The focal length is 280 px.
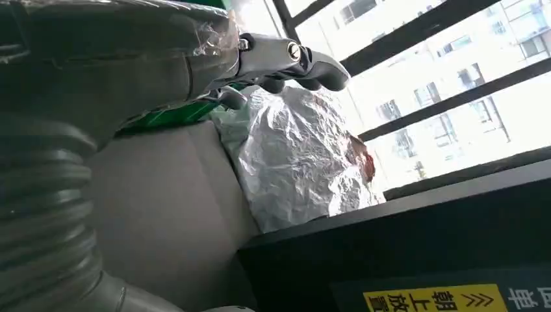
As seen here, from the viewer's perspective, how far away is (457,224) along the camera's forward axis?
0.196m

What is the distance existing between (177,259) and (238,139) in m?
0.170

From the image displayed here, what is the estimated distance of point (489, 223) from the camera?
0.609 ft

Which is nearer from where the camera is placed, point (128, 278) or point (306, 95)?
point (128, 278)

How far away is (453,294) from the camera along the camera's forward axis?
20.5 centimetres

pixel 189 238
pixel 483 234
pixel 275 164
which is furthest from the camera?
pixel 275 164

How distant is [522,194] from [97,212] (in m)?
0.298

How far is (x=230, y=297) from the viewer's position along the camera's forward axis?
0.920ft

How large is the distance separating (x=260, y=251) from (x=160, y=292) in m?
0.102

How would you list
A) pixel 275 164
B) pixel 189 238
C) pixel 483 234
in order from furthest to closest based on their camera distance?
pixel 275 164
pixel 189 238
pixel 483 234

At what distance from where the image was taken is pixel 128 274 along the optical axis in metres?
0.214

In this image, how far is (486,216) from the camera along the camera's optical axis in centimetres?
18.6

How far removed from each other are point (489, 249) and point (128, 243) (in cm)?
26.8

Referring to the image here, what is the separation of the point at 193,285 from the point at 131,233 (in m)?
0.074

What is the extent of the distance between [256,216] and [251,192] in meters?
0.031

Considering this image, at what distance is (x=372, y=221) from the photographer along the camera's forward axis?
22.7cm

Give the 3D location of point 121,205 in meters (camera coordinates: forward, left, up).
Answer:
(0.229, 0.132, -0.040)

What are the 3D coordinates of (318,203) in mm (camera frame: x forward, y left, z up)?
(391, -53, -66)

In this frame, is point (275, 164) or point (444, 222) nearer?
point (444, 222)

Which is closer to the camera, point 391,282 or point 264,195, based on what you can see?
point 391,282

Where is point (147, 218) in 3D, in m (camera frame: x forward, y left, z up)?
(0.242, 0.117, -0.054)

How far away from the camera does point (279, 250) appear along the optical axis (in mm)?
280

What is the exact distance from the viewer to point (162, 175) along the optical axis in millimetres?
271
